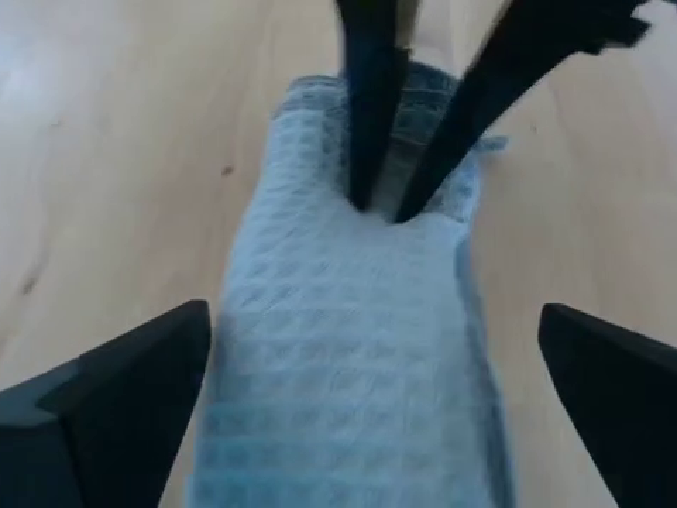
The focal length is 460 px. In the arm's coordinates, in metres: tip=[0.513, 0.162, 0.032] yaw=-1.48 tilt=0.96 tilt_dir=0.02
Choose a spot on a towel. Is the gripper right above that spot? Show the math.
Towel: pixel (343, 353)
Spot straight below the gripper: (368, 345)
Gap right in the picture ≈ -0.006 m
Gap up in the picture ≈ -0.002 m
Picture right, in the arm's axes = (cos(yaw), sin(yaw)) = (cos(-1.48), sin(-1.48)) = (0.091, -0.996)
Picture up, in the arm's axes = (-sin(yaw), cos(yaw)) = (0.996, 0.091)
Move = gap right · picture right + gap up · picture up = -0.006 · (0.091, -0.996) + (-0.002) · (0.996, 0.091) = (-0.003, 0.006) m
Target = tip + move = (0.513, 0.162) + (-0.003, 0.006) = (0.510, 0.168) m
Distance to move = √((-0.003)² + 0.006²) = 0.007 m
Lined up (within 0.02 m)? 0.007 < 0.02, so yes
